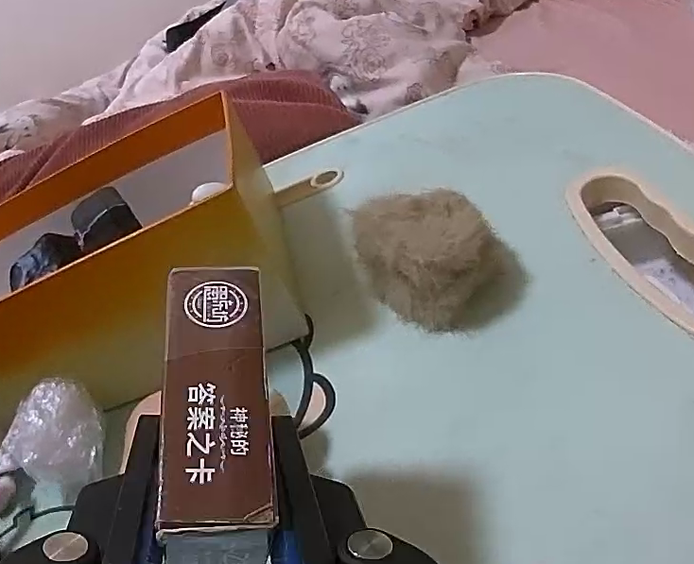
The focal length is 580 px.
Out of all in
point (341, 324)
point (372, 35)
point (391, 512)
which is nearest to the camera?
point (391, 512)

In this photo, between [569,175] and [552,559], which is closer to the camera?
[552,559]

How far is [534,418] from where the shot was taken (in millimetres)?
154

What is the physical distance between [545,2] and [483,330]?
2.929 feet

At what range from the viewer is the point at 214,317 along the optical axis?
105 millimetres

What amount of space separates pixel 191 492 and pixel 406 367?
4.40 inches

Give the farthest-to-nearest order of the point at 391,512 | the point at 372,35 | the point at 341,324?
1. the point at 372,35
2. the point at 341,324
3. the point at 391,512

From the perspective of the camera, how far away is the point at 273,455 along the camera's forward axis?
89 mm

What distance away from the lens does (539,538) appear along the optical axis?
12.7 cm

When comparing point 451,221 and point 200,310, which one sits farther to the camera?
point 451,221

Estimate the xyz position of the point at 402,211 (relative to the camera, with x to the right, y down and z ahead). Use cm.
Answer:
(1.9, -2.4, 19.7)

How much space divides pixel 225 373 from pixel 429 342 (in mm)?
105

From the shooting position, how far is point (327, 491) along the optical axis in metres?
0.09

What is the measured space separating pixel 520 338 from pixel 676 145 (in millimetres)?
119

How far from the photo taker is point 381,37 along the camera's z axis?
0.49 m

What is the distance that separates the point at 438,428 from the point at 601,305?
0.214 ft

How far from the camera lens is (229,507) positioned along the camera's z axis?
81 millimetres

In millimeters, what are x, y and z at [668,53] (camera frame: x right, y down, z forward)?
(420, -278, 614)

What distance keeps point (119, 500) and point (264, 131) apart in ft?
1.05

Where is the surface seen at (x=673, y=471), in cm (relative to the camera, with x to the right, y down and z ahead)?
(8.4, 4.5, 12.4)

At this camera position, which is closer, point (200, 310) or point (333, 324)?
point (200, 310)

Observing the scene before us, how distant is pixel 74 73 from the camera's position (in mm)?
1265

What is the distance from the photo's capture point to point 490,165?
25.5 centimetres
